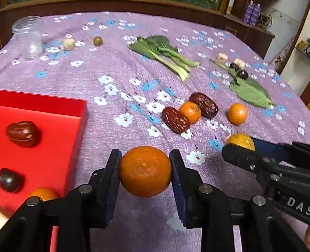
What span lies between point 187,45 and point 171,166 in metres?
0.46

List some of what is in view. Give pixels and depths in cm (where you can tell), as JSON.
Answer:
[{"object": "orange tangerine", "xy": [145, 171], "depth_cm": 10.3}, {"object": "red tray", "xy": [76, 112]}, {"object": "dark cherry", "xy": [8, 180], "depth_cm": 13.2}, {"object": "red date", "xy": [23, 134], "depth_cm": 16.7}]

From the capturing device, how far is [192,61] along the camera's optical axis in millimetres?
388

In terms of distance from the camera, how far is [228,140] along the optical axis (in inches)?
6.79

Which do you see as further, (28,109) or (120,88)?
(120,88)

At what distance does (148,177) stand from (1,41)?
158.6cm

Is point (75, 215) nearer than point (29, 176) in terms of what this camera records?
Yes

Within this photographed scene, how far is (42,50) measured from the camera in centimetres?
32.8

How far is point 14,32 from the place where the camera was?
0.809ft

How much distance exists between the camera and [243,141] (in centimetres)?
16.5

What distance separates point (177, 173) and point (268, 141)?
0.26 meters

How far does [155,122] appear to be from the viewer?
260 mm

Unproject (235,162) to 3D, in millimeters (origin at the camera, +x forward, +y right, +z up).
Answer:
(150, 74, -35)

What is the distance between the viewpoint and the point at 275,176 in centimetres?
9.6

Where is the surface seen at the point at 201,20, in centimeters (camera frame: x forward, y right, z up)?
(124.8, 39.5, 85.3)

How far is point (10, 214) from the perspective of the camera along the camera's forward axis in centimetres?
11.4

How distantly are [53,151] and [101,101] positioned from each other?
0.11m

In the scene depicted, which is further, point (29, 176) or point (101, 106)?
point (101, 106)
